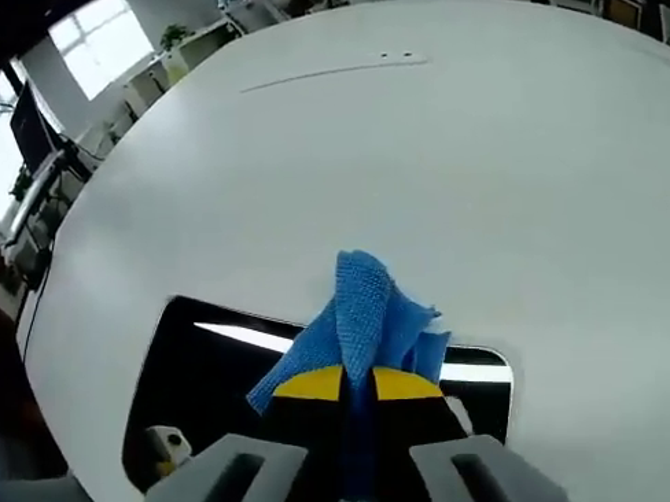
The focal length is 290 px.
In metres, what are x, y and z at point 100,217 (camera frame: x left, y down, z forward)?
(0.358, -0.047, 0.333)

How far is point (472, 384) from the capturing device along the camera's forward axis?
0.113m

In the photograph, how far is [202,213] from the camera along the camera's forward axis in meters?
0.245

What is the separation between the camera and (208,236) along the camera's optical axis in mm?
225

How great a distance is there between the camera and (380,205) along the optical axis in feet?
0.633

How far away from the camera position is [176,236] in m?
0.239

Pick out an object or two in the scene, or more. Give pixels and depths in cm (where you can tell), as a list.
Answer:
- mirror (229, 379)
- cloth (360, 324): 11.0 cm

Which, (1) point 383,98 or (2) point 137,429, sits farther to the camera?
(1) point 383,98

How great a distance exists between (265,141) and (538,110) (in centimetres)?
28.3

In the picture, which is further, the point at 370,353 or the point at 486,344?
the point at 486,344

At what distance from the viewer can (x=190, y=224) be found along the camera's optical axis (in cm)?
24.3

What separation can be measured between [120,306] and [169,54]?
416.7 centimetres

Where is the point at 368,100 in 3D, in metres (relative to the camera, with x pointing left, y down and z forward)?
(-0.035, -0.158, 0.274)

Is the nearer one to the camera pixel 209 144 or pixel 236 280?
pixel 236 280

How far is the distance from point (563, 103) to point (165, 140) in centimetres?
55.3

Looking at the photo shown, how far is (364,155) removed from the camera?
22.5 centimetres

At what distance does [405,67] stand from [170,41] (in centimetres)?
474.4

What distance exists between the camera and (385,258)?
170 millimetres
